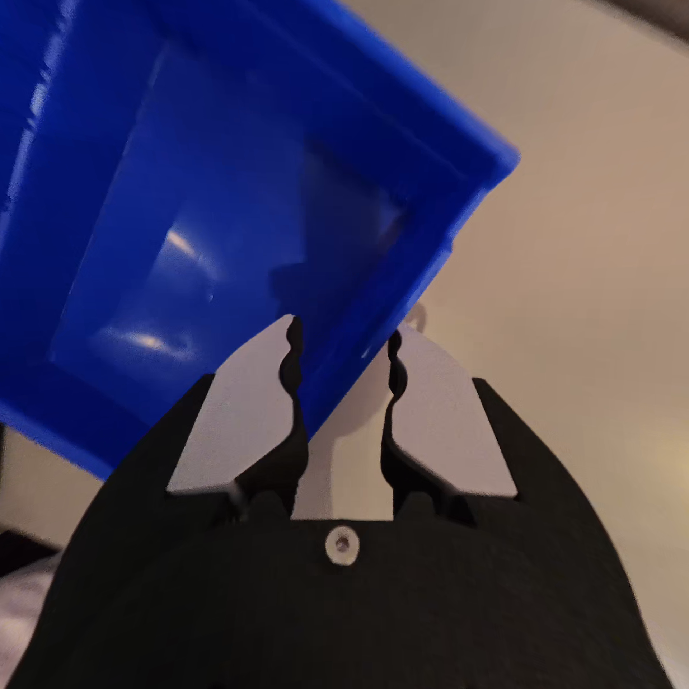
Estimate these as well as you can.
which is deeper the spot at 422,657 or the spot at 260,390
the spot at 260,390
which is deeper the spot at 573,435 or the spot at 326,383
the spot at 573,435
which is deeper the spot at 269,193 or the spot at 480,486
the spot at 269,193
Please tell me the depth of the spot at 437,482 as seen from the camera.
6.3 centimetres
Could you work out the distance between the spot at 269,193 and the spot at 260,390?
16.2 centimetres
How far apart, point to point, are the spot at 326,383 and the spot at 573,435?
20.5 centimetres
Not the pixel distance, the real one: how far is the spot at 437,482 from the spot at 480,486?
0.9 centimetres
